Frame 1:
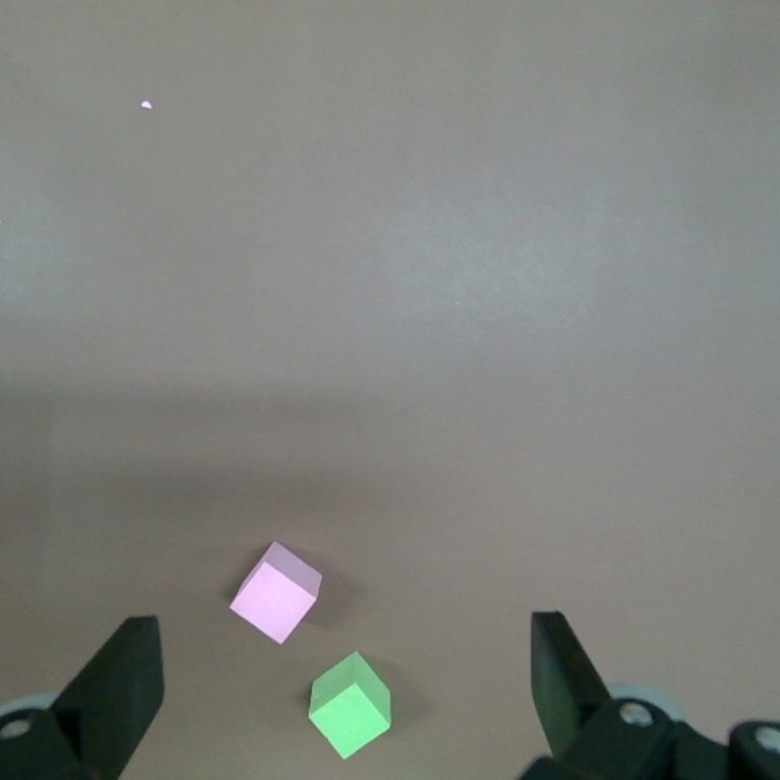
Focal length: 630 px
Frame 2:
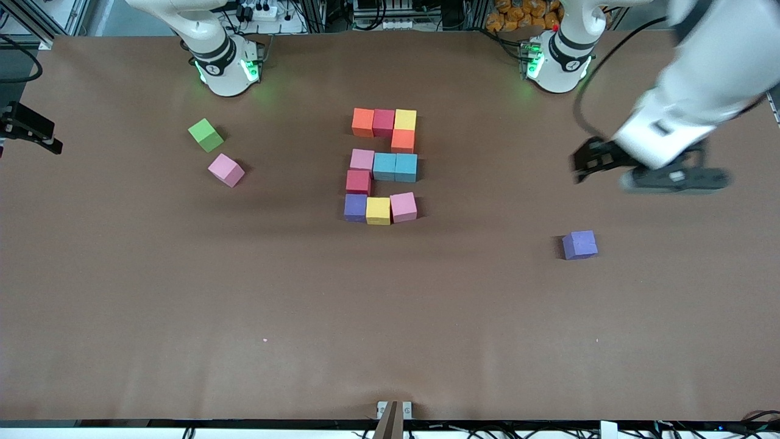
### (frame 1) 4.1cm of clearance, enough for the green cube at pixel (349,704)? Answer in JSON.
{"answer": false}

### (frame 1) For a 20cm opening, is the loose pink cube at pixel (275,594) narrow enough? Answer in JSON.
{"answer": true}

